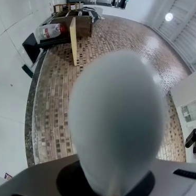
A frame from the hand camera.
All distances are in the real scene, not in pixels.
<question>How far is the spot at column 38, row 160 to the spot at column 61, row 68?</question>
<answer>around 1.30 m</answer>
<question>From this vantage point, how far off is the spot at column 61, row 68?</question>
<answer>around 1.20 m</answer>
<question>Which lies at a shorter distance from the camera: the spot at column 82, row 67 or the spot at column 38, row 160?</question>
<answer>the spot at column 38, row 160</answer>
